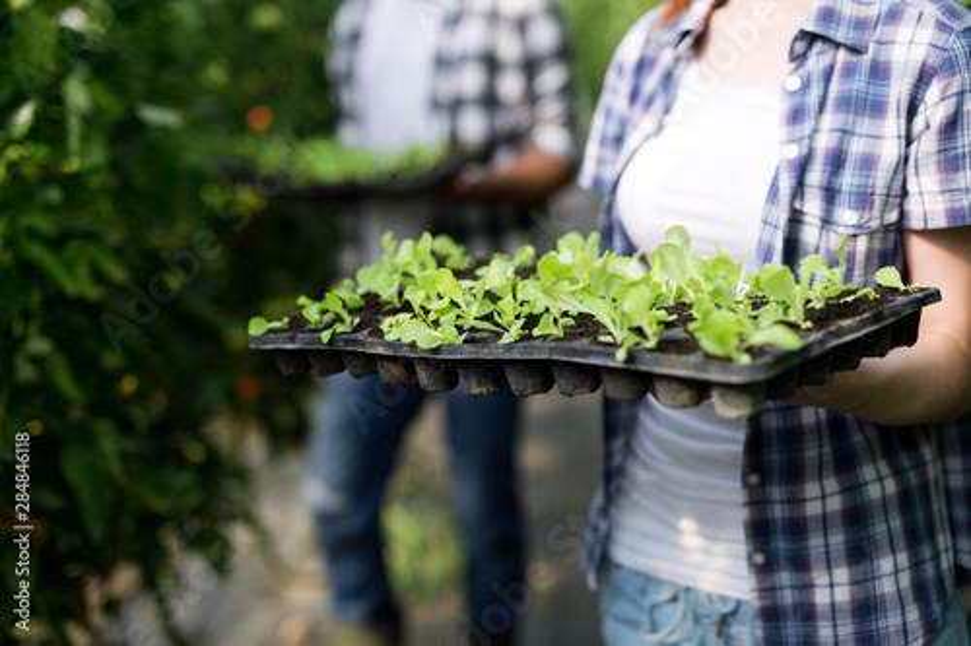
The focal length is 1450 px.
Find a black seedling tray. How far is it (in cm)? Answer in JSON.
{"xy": [606, 371], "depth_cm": 110.0}
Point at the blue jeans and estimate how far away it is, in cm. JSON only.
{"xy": [364, 484], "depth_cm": 215.5}
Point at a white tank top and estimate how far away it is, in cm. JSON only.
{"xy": [694, 441], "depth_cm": 137.9}
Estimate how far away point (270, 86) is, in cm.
265.6
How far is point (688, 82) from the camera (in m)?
1.421
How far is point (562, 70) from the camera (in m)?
2.190
